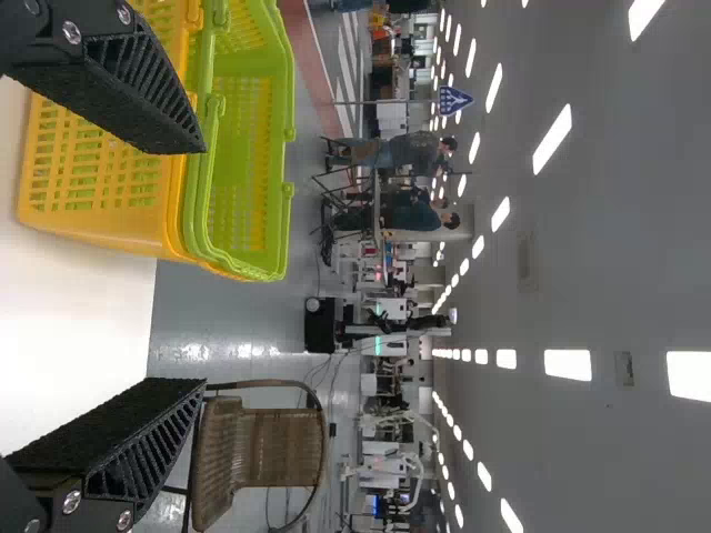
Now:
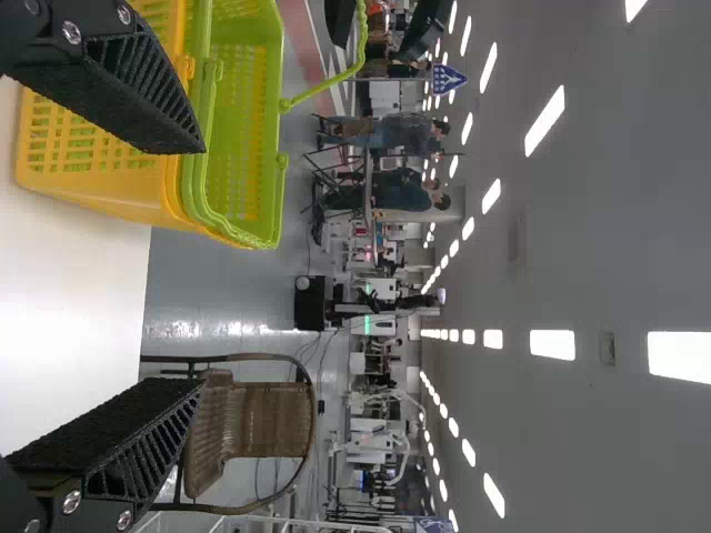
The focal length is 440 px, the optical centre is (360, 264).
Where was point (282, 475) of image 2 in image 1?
[293, 505]
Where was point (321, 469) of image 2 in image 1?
[333, 495]
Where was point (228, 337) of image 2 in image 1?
[238, 360]
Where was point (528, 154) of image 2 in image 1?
[536, 172]
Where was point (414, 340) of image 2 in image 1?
[426, 360]
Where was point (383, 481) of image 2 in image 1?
[397, 506]
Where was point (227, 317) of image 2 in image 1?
[236, 340]
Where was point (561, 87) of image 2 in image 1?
[568, 105]
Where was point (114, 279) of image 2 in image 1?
[119, 313]
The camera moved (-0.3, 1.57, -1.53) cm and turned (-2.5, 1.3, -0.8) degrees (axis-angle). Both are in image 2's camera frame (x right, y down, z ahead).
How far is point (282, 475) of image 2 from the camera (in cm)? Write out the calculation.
In image 1: (293, 505)
Lens distortion: small
Corrected for the turn = (293, 505) rotated by (2.5, -1.3, 0.8) degrees = (281, 480)
Shift in y = 480 − 475 = 5 px, too small to triangulate
Estimated depth ≈ 433.8 cm
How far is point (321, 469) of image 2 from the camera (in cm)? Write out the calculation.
In image 1: (333, 495)
Lens distortion: small
Corrected for the turn = (333, 495) rotated by (2.5, -1.3, 0.8) degrees = (321, 471)
Shift in y = 471 − 469 = 2 px, too small to triangulate
Estimated depth ≈ 654.5 cm
